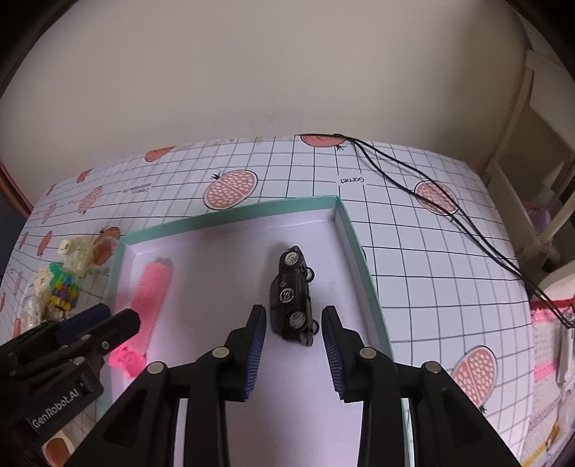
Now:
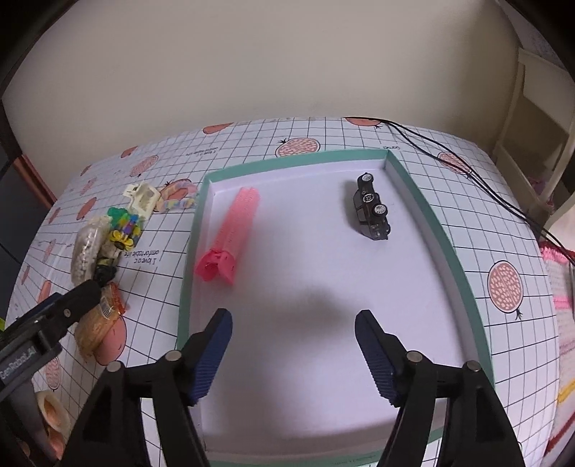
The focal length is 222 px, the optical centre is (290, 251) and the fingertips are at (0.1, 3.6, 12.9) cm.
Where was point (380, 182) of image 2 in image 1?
[323, 243]
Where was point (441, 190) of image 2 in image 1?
[411, 248]
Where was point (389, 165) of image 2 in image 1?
[338, 216]
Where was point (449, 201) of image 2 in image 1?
[419, 266]
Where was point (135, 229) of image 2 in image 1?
[70, 292]
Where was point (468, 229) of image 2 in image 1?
[438, 308]
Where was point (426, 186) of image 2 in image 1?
[391, 244]
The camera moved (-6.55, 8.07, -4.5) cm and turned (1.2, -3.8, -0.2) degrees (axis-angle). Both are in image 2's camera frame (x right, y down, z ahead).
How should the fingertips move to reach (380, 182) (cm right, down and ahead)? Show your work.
Match in image 1: (323, 243)
Lens distortion: too large to triangulate
Depth ≈ 24.1 cm
Right of the camera ≈ 10.7 cm
Down from the camera ≈ -8.3 cm
From the fingertips = (right, down, depth) - fingertips = (10.7, -8.3, 24.1) - (0.1, 3.6, 12.9) = (10.6, -11.9, 11.2) cm
If I closed now, would that point be between the fingertips? no
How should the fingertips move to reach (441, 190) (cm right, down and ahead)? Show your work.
Match in image 1: (411, 248)
Lens distortion: too large to triangulate
Depth ≈ 23.2 cm
Right of the camera ≈ 19.7 cm
Down from the camera ≈ -7.9 cm
From the fingertips = (right, down, depth) - fingertips = (19.7, -7.9, 23.2) - (0.1, 3.6, 12.9) = (19.6, -11.5, 10.3) cm
If I closed now, would that point be between the fingertips? no
